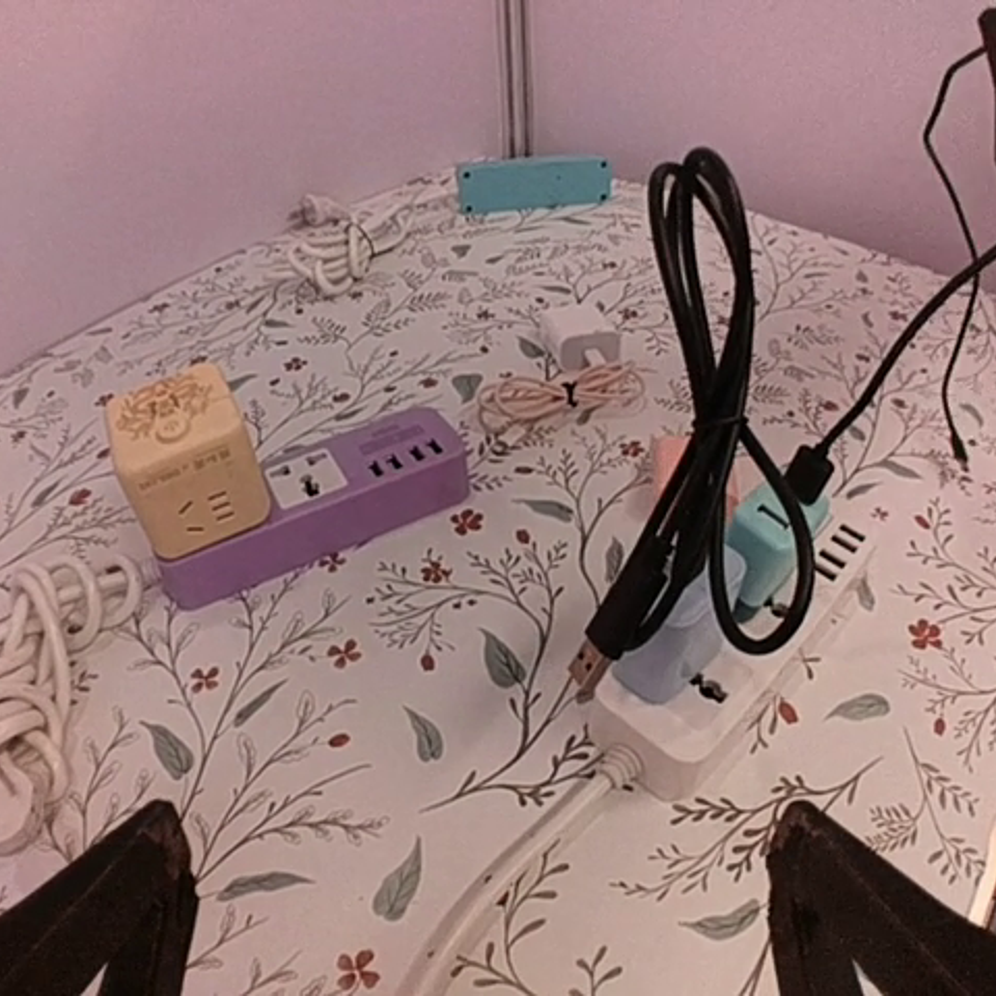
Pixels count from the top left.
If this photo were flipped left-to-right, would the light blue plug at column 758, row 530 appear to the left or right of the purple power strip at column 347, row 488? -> Left.
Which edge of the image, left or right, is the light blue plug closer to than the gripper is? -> Right.
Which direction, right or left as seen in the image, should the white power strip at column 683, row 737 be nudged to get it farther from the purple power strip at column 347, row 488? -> Right.
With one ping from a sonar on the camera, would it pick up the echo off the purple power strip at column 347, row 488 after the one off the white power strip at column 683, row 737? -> Yes.
